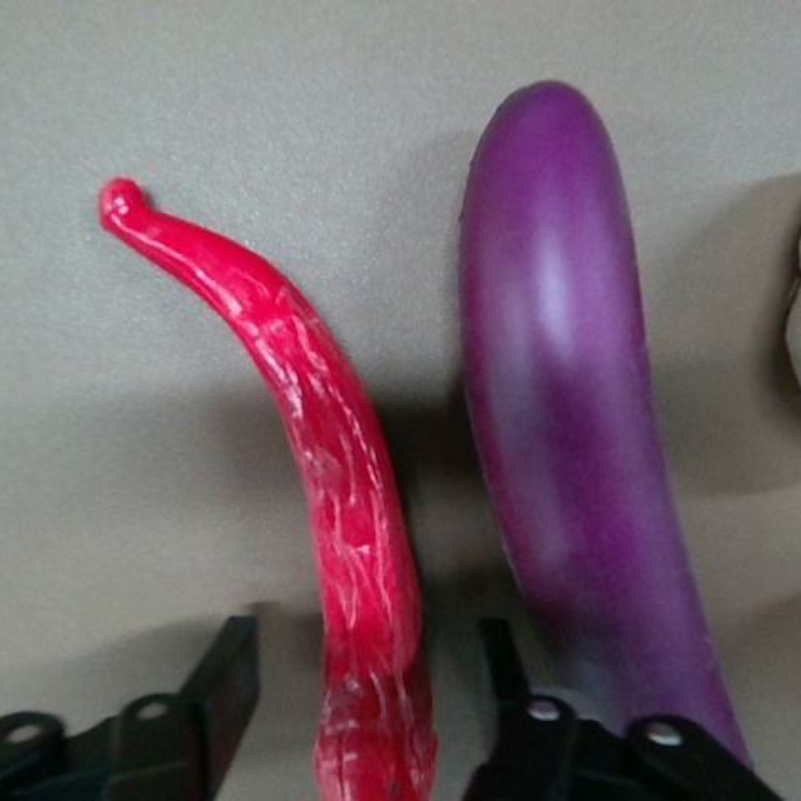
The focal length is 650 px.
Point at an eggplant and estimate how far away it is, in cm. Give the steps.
Location: (559, 396)
Edge pixels: (479, 457), (655, 418)
Size in the image = √((655 − 479)² + (457 − 418)²) = 180 px
Physical size ≈ 3.7 cm
Distance from the camera = focal length × physical size / size in the image = 650 × 3.7 / 180 = 13.4 cm
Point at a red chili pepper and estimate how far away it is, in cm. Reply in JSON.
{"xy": [374, 755], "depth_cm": 12.6}
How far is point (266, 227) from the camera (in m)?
0.15
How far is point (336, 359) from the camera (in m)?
0.14
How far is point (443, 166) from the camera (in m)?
0.15
